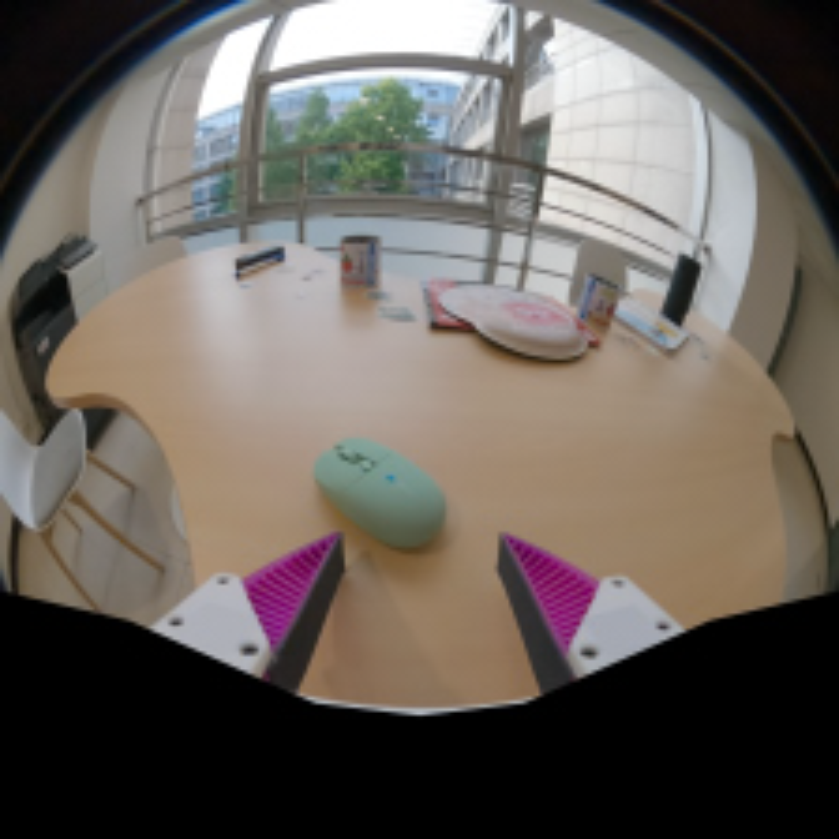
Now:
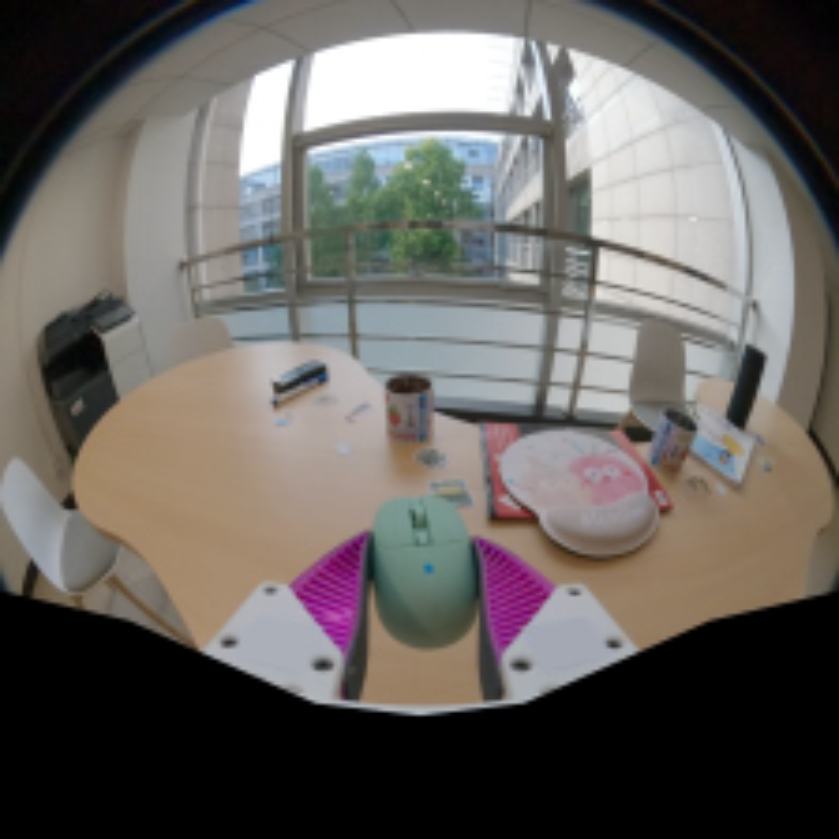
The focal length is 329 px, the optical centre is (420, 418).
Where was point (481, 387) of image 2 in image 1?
hidden
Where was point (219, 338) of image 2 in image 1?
[174, 252]
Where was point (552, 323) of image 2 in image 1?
[496, 239]
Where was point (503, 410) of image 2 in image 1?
hidden
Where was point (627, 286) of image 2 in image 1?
[576, 212]
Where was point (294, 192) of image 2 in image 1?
[253, 123]
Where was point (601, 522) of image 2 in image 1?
[530, 331]
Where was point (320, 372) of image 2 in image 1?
[278, 252]
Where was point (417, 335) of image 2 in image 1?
hidden
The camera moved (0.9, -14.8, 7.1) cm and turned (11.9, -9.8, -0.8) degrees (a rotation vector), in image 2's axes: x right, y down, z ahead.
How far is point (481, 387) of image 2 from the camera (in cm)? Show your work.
Match in image 1: hidden, so can't triangulate
Depth by eye ≈ 189.7 cm
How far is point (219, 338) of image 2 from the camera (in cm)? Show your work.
Match in image 1: (174, 252)
Lens distortion: too large to triangulate
Depth by eye ≈ 124.5 cm
